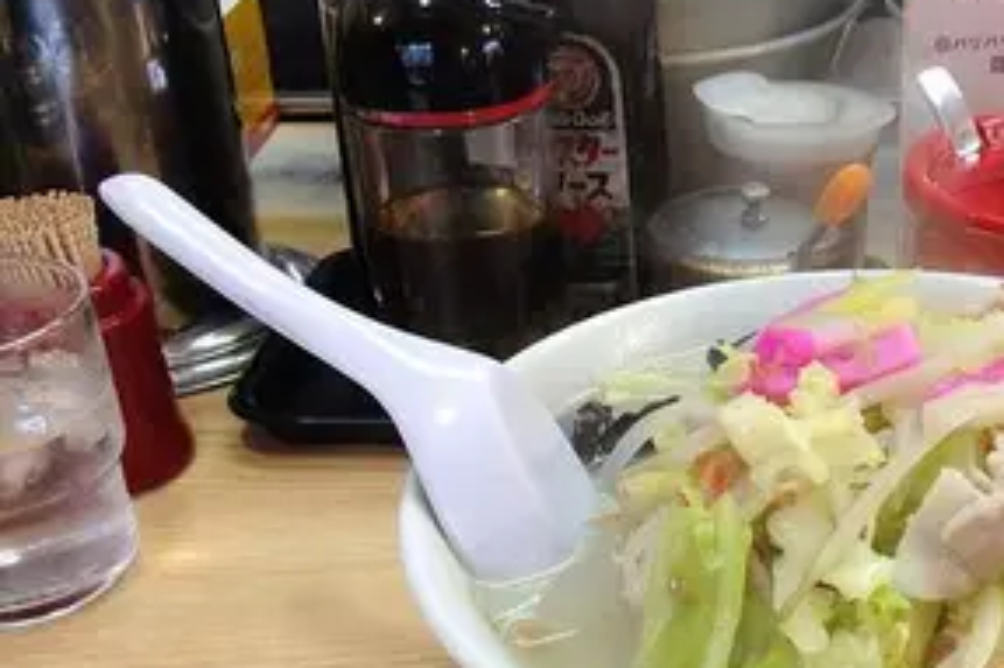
Estimate, in the real 3D scene, the distance from the dark sauce bottle @ 453,148 to the white plastic spoon @ 418,386. (Unit: centimeters) -> ~15.1 cm
